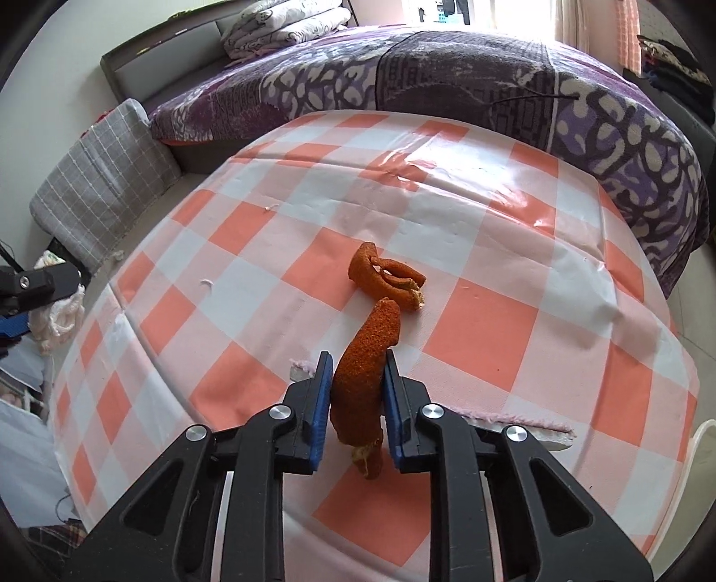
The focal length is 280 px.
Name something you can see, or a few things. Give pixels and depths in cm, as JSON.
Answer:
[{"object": "curled peel", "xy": [389, 280], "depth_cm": 15.6}, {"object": "long orange peel strip", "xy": [365, 376], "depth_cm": 10.3}]

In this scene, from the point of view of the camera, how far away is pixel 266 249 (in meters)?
0.217

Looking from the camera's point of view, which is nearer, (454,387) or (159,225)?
(454,387)

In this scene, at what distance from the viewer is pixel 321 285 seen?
187 mm

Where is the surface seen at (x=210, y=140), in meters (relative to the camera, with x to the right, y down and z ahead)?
(-0.455, -0.470, 0.670)

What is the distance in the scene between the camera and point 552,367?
0.124 meters

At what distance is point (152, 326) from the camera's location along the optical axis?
20.0 centimetres

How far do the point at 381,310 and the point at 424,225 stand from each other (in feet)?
0.329

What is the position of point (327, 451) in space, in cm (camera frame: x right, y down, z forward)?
(-1.6, 8.5, 12.9)

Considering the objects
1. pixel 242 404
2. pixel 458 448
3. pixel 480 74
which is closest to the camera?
pixel 458 448

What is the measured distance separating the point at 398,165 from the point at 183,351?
0.240m

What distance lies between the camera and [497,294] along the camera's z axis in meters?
0.156

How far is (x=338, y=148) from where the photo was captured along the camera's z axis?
0.888ft

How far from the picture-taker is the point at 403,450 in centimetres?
6.8

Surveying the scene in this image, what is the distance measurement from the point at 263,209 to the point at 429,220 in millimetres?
154

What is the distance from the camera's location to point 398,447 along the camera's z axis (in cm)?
7.0

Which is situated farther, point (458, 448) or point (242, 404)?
point (242, 404)

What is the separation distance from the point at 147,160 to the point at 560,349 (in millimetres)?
1406
